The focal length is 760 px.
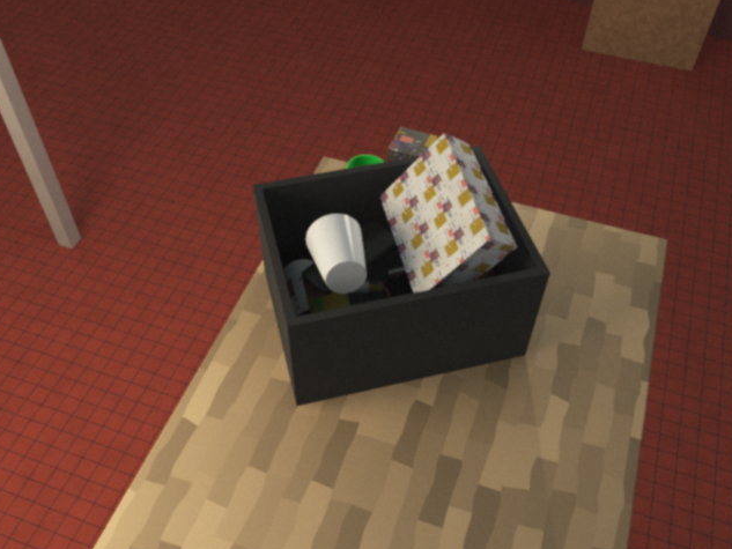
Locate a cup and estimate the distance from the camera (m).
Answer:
(338,252), 1.132 m

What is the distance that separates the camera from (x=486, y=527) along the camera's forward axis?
1111mm

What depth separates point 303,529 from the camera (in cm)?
110.6

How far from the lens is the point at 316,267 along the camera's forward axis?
124.1cm

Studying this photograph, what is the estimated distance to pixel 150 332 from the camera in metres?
2.399

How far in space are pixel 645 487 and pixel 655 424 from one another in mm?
205

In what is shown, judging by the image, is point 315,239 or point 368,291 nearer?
point 315,239

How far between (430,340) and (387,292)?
0.684ft

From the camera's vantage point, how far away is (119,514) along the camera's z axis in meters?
1.116

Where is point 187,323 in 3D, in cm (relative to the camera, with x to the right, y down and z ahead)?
(-57.0, 15.6, 242.4)

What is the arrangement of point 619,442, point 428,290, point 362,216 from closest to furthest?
1. point 428,290
2. point 619,442
3. point 362,216

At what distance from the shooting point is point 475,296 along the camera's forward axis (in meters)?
1.134

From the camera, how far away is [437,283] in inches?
45.27

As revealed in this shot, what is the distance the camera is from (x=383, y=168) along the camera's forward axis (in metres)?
1.285

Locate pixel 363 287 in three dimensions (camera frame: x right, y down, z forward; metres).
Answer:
(-0.004, 0.023, 1.372)

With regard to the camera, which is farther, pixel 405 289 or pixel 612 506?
pixel 405 289

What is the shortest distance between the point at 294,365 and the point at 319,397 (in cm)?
11.1

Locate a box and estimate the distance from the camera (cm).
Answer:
(445, 217), 116.1 cm

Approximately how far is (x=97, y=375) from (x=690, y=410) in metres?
1.769
